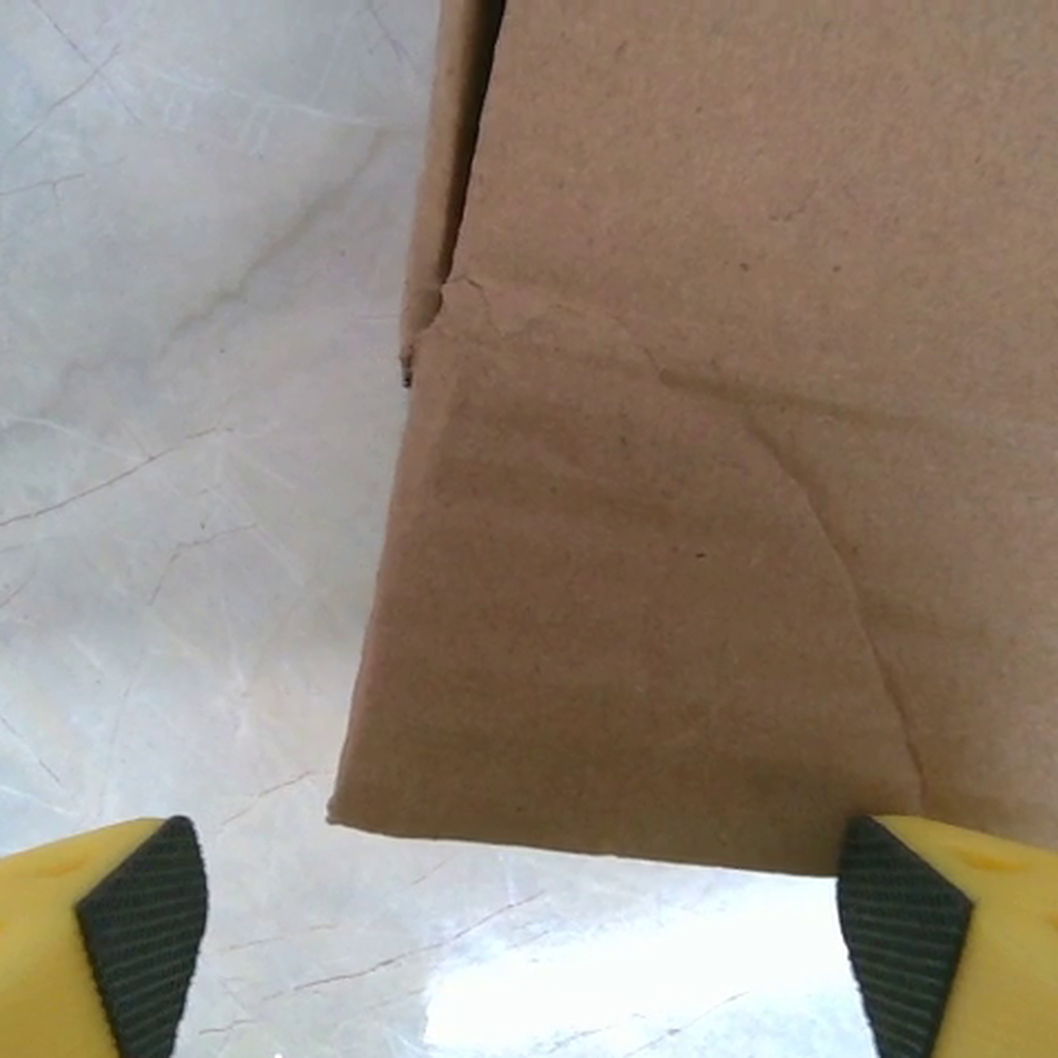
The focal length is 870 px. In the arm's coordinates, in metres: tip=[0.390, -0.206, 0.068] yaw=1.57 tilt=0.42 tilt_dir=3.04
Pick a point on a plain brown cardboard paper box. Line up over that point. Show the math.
Plain brown cardboard paper box: at (815, 504)
Going straight down, the gripper lands at: (516, 837)
Gap right in the picture ~ 0.038 m
Gap up in the picture ~ 0.038 m
Picture right, in the arm's axes = (cos(yaw), sin(yaw)) = (cos(1.57), sin(1.57)) = (0.001, 1.000)
Picture up, in the arm's axes = (-sin(yaw), cos(yaw)) = (-1.000, 0.001)
Move = gap right * picture right + gap up * picture up = 0.038 * (0.001, 1.000) + 0.038 * (-1.000, 0.001) = (-0.038, 0.038) m
Goal = tip + move = (0.390, -0.206) + (-0.038, 0.038) = (0.352, -0.168) m
Distance to move = sqrt((-0.038)**2 + 0.038**2) = 0.054 m
Lined up before the move (within 0.02 m)? 0.054 >= 0.02, so no
